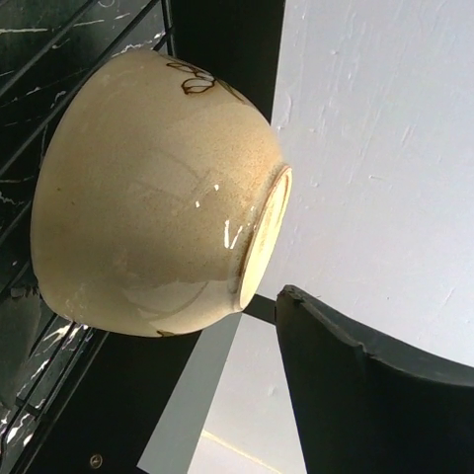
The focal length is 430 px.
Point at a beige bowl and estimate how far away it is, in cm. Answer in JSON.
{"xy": [163, 183], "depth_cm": 12.7}
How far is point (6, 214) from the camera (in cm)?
16.2
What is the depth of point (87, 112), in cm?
13.2
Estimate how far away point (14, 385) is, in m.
0.132
